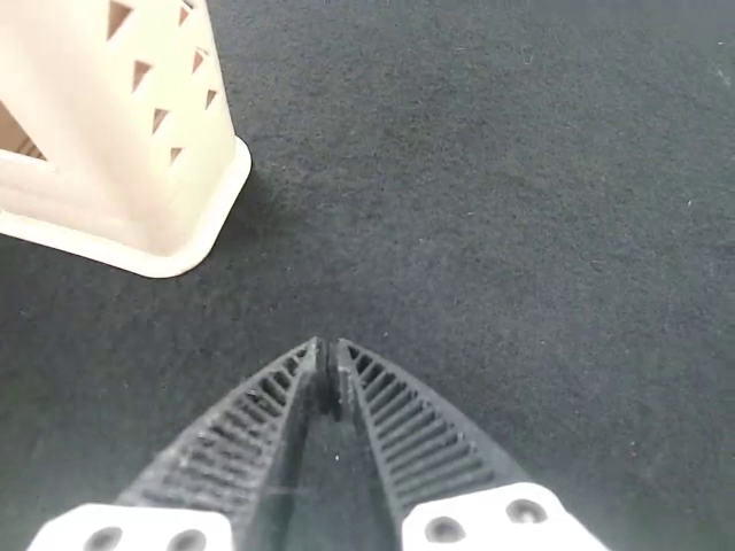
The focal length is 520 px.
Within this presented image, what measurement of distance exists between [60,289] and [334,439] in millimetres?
108

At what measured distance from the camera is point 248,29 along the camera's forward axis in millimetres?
242

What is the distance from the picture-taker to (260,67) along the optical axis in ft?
0.76

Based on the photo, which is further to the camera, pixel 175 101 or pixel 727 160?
pixel 727 160

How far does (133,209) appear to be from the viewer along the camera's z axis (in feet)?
0.51

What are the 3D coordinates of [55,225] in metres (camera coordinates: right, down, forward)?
(-0.106, -0.014, 0.182)

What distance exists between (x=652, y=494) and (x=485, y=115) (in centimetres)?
15.4

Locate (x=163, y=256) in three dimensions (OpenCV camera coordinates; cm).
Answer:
(-6.8, -0.4, 18.0)

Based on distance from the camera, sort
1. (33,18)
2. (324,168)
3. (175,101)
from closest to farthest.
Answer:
1. (33,18)
2. (175,101)
3. (324,168)

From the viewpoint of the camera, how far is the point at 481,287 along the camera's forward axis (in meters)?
0.19

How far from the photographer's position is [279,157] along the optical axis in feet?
0.69

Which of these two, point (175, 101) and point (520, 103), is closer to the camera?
point (175, 101)

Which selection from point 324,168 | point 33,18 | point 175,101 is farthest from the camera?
point 324,168

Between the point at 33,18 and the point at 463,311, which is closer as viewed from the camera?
the point at 33,18

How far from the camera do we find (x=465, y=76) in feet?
0.77

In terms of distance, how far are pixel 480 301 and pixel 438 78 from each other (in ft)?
0.35

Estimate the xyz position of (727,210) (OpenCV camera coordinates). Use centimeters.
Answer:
(14.6, -2.3, 20.8)

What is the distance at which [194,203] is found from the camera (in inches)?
6.98

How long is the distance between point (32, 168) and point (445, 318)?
135 millimetres

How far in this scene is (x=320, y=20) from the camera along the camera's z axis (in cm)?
24.7

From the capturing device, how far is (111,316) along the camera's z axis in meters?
0.18

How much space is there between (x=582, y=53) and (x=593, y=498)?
0.19m

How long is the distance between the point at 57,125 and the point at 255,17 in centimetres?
14.8
